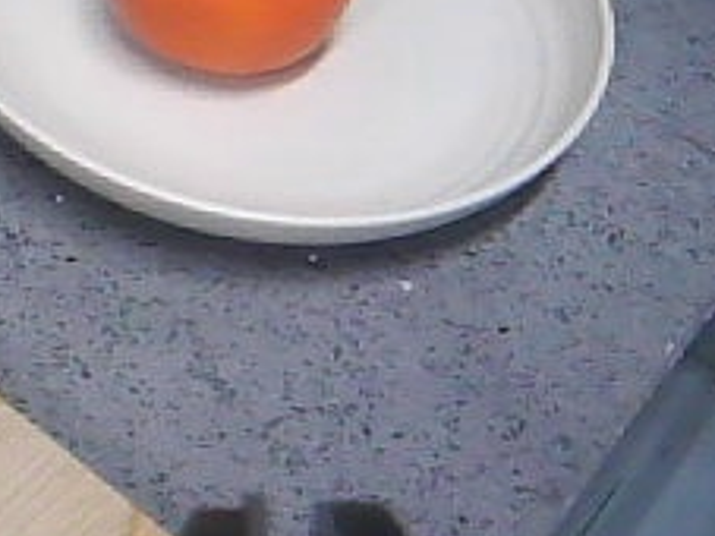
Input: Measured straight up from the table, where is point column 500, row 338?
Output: 0 millimetres.
